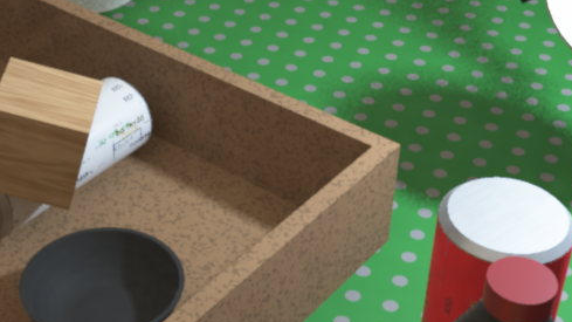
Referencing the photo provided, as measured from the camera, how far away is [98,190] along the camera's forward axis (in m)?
0.733

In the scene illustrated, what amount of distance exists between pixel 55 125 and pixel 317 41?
0.337m

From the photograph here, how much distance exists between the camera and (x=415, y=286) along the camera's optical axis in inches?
26.63

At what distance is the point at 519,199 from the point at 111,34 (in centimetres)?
33.5

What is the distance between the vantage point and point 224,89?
719 mm

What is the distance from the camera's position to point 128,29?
763 millimetres

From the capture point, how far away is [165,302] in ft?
2.070

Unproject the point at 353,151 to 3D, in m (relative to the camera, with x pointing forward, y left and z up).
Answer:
(0.674, -0.041, 0.006)

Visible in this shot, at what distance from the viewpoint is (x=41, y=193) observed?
64.8 cm

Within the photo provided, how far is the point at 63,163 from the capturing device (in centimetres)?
63.5

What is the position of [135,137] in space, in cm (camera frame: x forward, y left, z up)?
(73.9, 10.2, 1.6)

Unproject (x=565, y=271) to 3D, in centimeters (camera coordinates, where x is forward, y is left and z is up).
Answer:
(53.9, -13.5, -5.3)

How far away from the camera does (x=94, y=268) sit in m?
0.657

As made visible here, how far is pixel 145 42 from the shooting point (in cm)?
75.0
